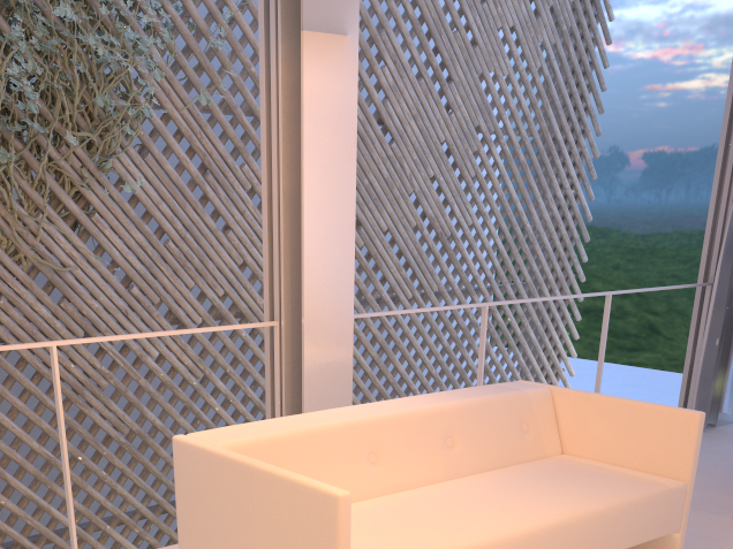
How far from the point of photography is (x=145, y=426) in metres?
5.35

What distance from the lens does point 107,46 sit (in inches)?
140

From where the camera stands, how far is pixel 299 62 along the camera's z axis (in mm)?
2330

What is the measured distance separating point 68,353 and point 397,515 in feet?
7.17

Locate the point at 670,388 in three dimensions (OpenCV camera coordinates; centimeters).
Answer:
(380, 141, 1236)

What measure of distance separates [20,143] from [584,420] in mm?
2187

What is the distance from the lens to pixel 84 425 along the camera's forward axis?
5104 millimetres

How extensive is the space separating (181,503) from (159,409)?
3.76m

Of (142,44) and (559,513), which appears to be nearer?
(559,513)

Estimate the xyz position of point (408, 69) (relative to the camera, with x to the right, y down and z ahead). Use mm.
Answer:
(178, -848, 4864)

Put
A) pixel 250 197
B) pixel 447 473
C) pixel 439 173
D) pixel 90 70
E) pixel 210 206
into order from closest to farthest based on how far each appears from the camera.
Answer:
pixel 447 473
pixel 90 70
pixel 250 197
pixel 439 173
pixel 210 206

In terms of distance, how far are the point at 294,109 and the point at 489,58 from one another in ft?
10.2

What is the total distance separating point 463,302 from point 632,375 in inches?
340

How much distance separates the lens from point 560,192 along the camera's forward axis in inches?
231

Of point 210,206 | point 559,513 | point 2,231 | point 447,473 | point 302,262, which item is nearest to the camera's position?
point 559,513

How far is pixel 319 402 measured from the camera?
7.60ft

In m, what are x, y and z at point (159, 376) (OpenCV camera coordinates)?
(-0.83, 0.39, 3.88)

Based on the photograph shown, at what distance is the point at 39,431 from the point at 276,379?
9.91ft

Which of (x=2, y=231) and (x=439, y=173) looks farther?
(x=439, y=173)

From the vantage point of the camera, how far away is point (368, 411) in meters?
1.98

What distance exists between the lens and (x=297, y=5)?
7.62ft

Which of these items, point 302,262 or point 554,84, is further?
point 554,84

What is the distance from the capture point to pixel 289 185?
2328 millimetres
